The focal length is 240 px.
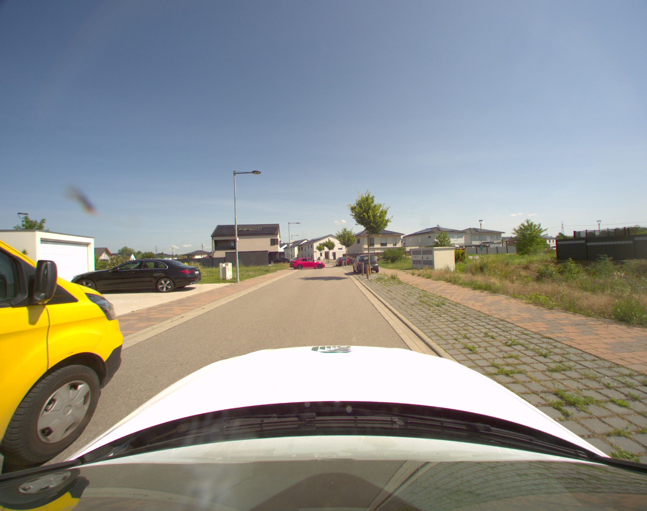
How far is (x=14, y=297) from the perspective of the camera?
5.41 ft

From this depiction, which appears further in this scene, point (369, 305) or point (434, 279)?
point (434, 279)

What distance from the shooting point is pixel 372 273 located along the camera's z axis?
1741 centimetres

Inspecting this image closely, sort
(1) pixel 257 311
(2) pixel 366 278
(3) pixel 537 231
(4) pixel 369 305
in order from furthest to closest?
(3) pixel 537 231, (2) pixel 366 278, (4) pixel 369 305, (1) pixel 257 311

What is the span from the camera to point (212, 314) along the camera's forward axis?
6.48 m

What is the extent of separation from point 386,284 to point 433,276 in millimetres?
3248

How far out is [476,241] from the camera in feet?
209

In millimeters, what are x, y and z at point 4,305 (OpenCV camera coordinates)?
(-2164, 340, 1621)

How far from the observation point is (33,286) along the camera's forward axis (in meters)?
1.81

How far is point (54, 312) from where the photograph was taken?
1.91 metres

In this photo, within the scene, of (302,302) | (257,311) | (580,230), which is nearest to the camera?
(257,311)

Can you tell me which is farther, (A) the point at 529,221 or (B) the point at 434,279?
(A) the point at 529,221

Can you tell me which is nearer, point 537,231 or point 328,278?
point 328,278

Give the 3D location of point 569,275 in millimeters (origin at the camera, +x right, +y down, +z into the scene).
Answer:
(15372, 1338, 15382)

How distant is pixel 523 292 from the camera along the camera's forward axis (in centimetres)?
724

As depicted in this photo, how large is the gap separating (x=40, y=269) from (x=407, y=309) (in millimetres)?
6478

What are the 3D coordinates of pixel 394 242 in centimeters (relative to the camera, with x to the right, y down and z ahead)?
(1570, -274, 5711)

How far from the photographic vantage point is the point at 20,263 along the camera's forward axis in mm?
1743

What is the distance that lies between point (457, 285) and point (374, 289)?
332cm

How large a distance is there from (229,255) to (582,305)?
4975 cm

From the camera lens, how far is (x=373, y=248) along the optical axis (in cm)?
5556

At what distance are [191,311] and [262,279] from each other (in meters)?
9.40

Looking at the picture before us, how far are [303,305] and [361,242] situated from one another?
48827 millimetres
